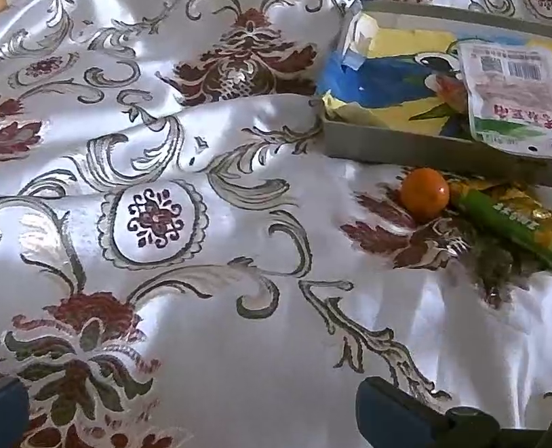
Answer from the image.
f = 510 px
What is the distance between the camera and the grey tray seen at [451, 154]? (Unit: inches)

14.6 inches

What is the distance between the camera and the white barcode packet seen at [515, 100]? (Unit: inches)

15.0 inches

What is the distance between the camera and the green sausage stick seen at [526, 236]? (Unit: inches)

11.2 inches

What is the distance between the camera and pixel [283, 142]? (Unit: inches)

16.2 inches

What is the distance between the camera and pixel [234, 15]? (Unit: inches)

21.6 inches

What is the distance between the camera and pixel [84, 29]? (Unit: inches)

20.2 inches

